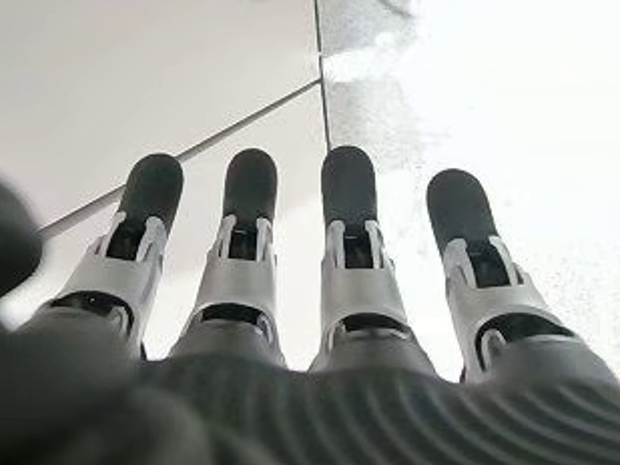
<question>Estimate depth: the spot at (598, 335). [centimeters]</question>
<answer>61.4</answer>
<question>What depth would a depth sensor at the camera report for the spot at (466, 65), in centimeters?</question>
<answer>55.4</answer>
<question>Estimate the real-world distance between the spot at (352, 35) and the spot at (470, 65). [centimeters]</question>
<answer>11.2</answer>
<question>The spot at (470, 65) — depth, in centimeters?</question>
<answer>55.4</answer>
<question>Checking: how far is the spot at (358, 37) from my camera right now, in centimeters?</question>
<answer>56.6</answer>
